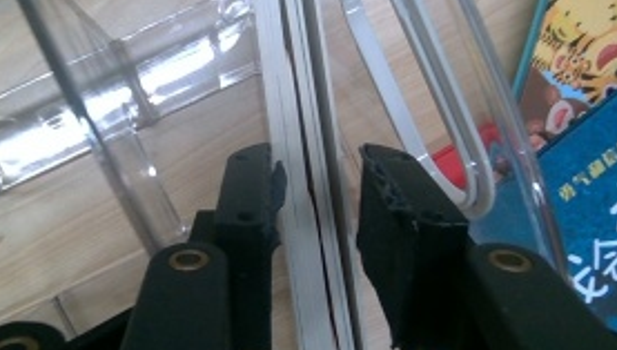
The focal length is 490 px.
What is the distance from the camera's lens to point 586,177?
0.796 feet

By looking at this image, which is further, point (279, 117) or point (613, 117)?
point (613, 117)

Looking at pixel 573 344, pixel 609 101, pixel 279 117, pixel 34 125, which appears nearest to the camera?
pixel 573 344

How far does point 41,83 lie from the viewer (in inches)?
8.62

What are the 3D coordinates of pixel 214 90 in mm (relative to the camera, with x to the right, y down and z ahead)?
(-46, -41, 234)

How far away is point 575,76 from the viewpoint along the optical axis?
0.809 feet

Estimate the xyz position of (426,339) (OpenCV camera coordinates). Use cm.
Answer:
(1.9, 2.7, 8.1)

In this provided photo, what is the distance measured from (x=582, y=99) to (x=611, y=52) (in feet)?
0.09

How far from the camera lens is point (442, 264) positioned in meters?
0.08

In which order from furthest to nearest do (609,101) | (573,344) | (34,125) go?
(609,101) > (34,125) > (573,344)

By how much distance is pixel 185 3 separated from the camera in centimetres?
22.8

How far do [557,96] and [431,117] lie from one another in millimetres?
60

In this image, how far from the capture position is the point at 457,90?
0.371 ft

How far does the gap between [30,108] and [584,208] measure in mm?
270

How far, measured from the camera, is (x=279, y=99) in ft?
0.40

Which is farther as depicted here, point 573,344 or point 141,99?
point 141,99

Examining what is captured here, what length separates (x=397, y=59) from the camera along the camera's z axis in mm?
249

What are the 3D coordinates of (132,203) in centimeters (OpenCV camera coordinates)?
(-4.0, 0.7, 10.8)

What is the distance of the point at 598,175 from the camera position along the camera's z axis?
0.24 metres

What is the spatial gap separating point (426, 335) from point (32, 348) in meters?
0.06

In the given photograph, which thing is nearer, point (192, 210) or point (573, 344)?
point (573, 344)

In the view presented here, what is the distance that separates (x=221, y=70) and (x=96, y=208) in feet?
0.30

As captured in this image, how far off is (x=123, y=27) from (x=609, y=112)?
236mm
